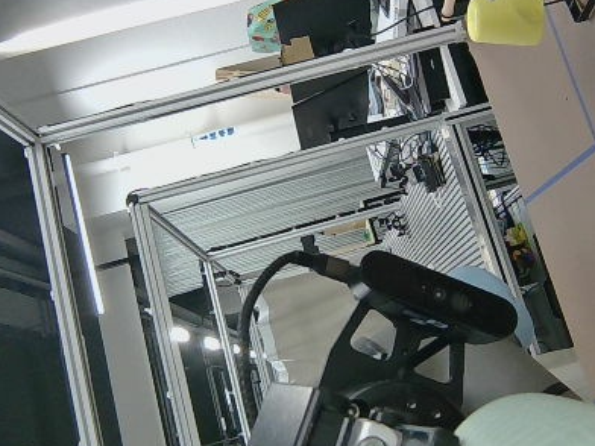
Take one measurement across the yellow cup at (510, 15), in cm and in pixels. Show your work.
Physical span ≈ 9.6 cm
Edges: (466, 15), (544, 15)
Span in pixels = 544 − 466 = 78 px
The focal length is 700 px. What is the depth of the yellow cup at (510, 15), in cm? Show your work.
Depth = focal length × physical span ÷ span in pixels = 700 × 9.6 ÷ 78 = 86.2 cm
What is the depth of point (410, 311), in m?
0.353
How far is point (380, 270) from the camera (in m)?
0.349
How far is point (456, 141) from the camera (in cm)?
207.1
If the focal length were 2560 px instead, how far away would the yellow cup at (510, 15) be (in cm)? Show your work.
Depth = focal length × physical span ÷ span in pixels = 2560 × 9.6 ÷ 78 = 315.1 cm
